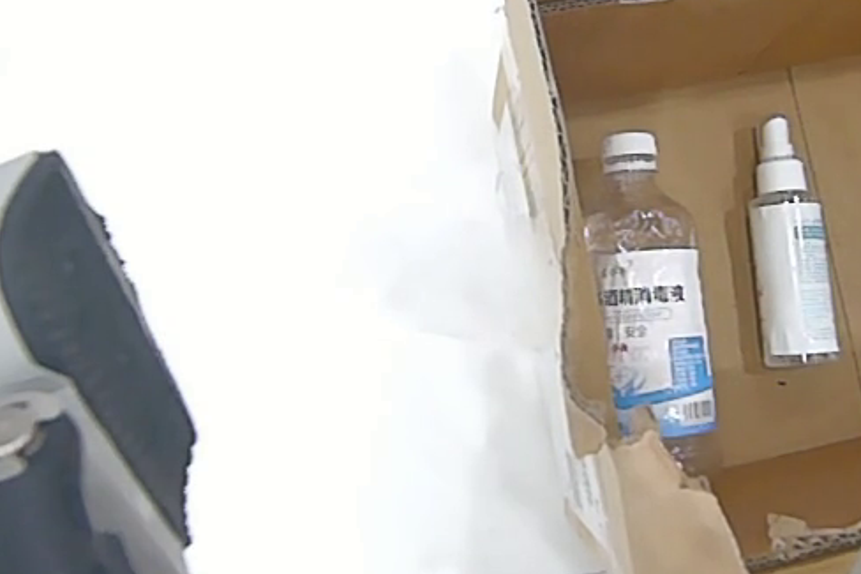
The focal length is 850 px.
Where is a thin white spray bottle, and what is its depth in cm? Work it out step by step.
Location: (789, 251)
Endpoints: (775, 115), (803, 364)
Size in pixels = sqrt((803 - 775)^2 + (364 - 115)^2) = 251 px
Physical size: about 14.0 cm
Depth = focal length * physical size / size in pixels = 850 * 14.0 / 251 = 47.4 cm
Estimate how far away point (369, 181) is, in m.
0.49
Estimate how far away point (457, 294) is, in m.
0.48
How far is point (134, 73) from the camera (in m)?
0.48
